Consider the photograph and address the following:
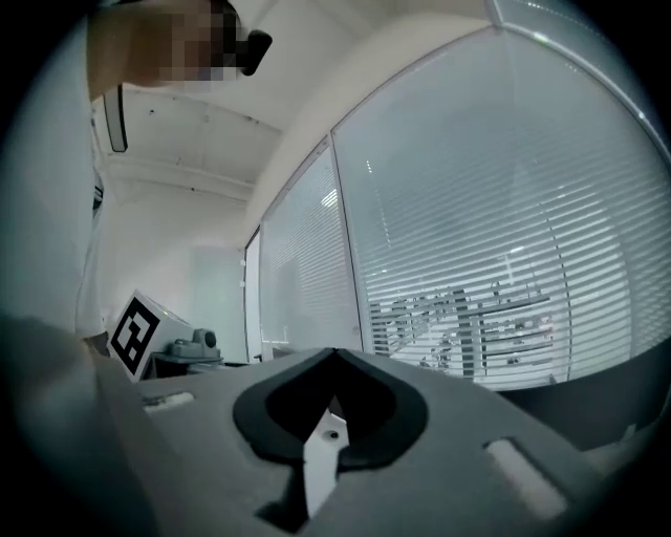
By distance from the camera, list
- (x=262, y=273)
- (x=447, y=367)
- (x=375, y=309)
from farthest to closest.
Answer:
1. (x=262, y=273)
2. (x=375, y=309)
3. (x=447, y=367)

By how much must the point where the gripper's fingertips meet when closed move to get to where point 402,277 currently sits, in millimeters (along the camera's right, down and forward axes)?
(210, -22, 365)

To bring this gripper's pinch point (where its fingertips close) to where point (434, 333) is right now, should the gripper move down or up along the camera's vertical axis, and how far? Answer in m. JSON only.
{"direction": "down", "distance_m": 0.128}

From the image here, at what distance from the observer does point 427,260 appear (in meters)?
0.418

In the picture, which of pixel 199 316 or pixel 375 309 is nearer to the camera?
pixel 375 309

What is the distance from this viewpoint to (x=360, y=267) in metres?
0.600

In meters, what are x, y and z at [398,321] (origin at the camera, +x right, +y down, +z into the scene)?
(0.194, 0.169, 0.462)

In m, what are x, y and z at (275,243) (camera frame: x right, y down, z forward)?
(-0.518, -0.198, 1.272)

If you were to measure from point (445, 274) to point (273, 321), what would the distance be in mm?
1200

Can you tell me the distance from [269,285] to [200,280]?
1.493 metres

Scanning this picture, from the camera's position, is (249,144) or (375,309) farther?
(249,144)

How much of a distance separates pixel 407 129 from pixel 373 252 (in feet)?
1.666

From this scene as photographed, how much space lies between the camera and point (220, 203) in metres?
2.315

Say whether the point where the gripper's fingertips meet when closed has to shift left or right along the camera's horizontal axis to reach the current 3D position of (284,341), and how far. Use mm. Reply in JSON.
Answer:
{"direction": "left", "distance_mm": 355}

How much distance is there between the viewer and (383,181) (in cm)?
54.8

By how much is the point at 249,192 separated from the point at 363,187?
8.982ft

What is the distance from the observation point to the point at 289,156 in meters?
1.303

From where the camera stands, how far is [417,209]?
447 mm

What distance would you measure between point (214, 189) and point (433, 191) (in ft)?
10.474

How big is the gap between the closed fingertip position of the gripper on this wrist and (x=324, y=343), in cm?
68.2

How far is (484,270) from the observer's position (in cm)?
30.2

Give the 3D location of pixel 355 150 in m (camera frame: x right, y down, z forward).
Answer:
(0.094, -0.572, 0.669)

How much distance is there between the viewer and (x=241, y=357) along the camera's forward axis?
1.842 m

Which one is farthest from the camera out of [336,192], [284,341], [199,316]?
[199,316]

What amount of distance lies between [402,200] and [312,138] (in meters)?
1.018

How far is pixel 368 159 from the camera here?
1.991ft

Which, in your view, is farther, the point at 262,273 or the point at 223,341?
the point at 223,341
